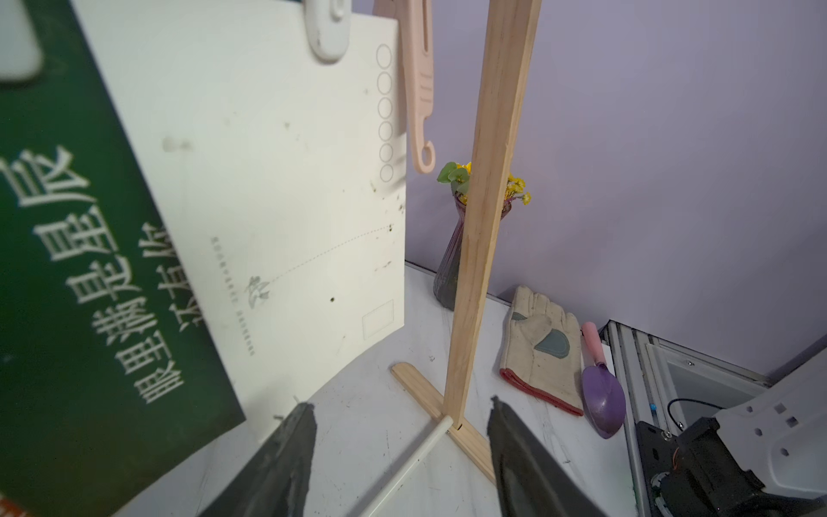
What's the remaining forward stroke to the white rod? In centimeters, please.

Along the gripper's pointing direction, the white rod lies ahead of the fingertips by 19.3 cm.

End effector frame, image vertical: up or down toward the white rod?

In image space, the end effector points at the white rod after moving down.

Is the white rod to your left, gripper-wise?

no

